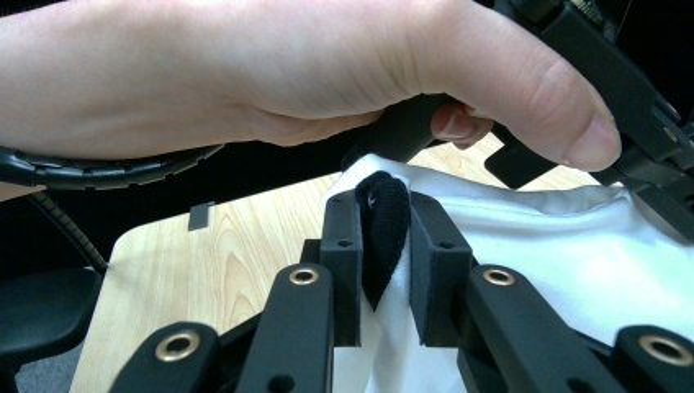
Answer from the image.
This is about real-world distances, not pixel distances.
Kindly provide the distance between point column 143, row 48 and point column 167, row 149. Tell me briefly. Roughly 3.5 cm in a straight line.
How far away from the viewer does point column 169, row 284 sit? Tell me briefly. About 32.8 cm from the camera.
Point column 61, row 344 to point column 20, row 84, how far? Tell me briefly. About 28.2 cm apart.
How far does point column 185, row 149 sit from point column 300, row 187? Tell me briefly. About 32.1 cm.
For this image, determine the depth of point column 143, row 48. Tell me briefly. Estimated at 9.1 cm.
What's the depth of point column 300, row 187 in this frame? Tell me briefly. Its depth is about 44.1 cm.
